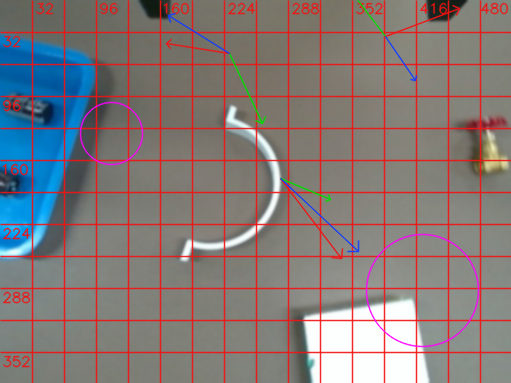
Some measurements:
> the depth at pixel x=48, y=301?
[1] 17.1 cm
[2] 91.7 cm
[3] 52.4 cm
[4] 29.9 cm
[3] 52.4 cm
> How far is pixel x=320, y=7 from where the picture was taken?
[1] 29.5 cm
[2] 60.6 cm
[2] 60.6 cm
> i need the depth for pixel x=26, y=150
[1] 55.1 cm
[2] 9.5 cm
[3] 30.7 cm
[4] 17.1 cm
[1] 55.1 cm
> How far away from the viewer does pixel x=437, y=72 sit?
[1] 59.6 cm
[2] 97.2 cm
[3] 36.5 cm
[1] 59.6 cm
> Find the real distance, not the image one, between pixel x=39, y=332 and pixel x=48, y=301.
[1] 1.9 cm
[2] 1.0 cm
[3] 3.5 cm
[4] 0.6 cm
[3] 3.5 cm
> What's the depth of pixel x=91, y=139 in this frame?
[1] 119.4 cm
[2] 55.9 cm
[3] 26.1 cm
[2] 55.9 cm
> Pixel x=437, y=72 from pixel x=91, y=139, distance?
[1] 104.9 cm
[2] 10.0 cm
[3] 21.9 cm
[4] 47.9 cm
[4] 47.9 cm
